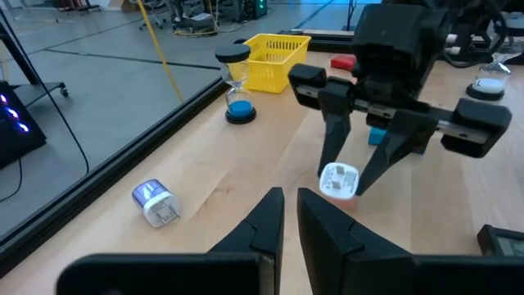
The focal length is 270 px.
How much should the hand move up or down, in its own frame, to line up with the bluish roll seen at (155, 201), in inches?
You'd move 2.6 in down.
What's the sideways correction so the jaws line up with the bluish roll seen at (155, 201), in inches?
4.2 in left, roughly.
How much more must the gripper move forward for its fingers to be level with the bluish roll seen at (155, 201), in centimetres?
10.7 cm ahead.
